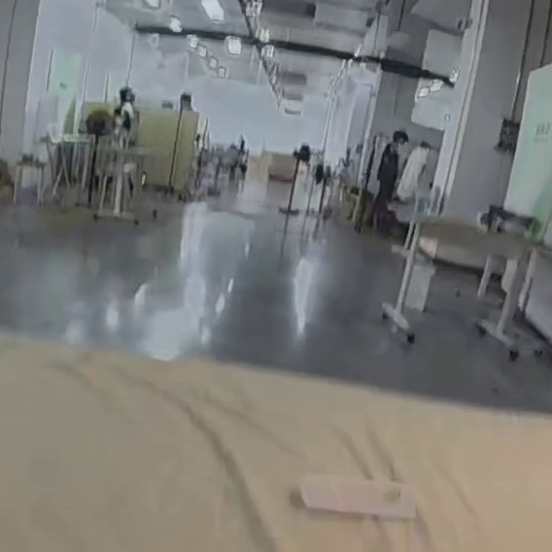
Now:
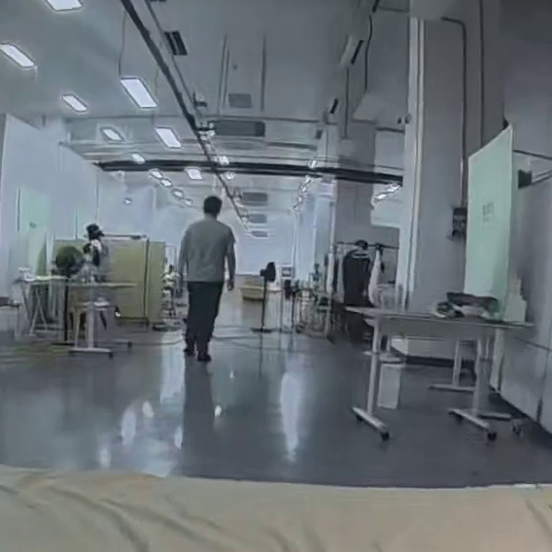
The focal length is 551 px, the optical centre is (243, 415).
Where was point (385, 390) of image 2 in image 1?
[413, 291]
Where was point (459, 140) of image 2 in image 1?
[519, 55]
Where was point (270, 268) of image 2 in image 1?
[304, 150]
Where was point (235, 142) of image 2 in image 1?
[281, 19]
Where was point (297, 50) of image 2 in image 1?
out of view
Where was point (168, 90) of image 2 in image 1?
out of view
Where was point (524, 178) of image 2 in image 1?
out of view
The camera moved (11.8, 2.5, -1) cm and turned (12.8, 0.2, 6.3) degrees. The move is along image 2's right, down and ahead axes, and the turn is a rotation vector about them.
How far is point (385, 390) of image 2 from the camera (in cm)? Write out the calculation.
In image 1: (413, 291)
Lens distortion: too large to triangulate
Depth ≈ 399.3 cm
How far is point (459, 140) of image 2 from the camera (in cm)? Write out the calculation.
In image 1: (519, 55)
Lens distortion: too large to triangulate
Depth ≈ 546.3 cm
